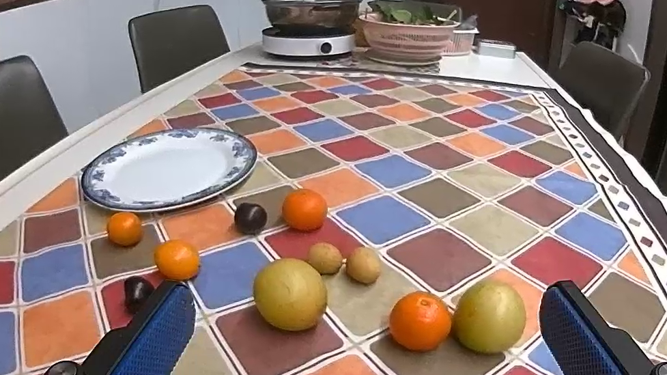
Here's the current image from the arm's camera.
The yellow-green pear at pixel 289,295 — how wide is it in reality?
Approx. 0.049 m
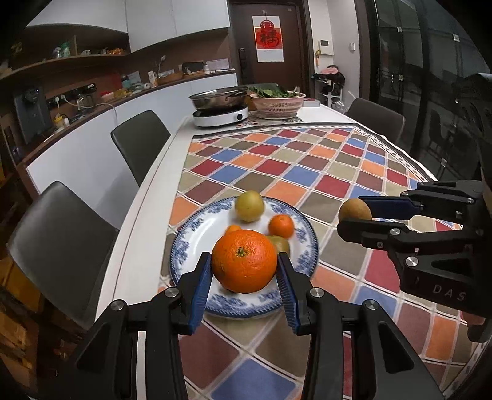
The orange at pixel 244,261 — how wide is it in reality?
Approx. 0.040 m
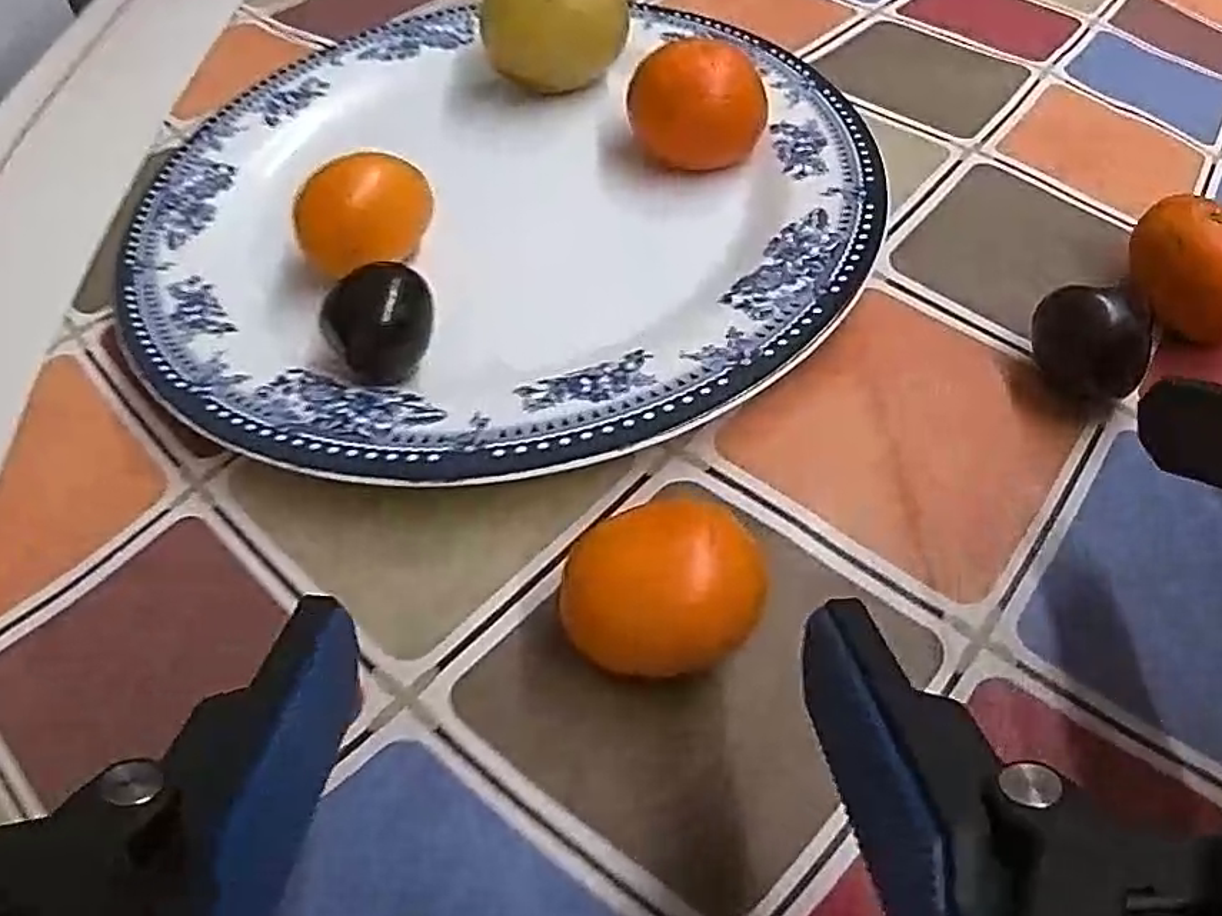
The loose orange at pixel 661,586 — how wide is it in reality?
Approx. 0.037 m
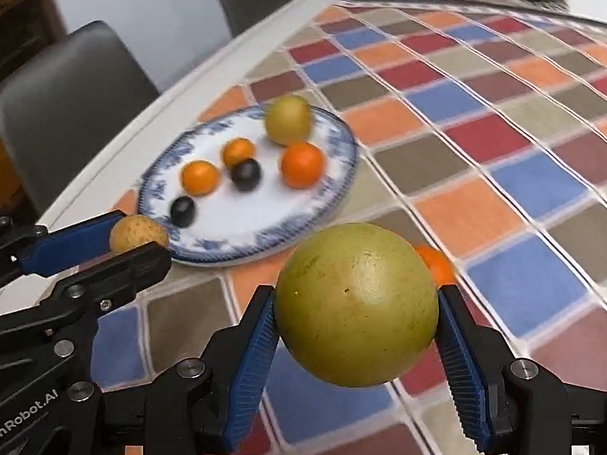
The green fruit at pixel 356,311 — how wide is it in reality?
Approx. 0.045 m
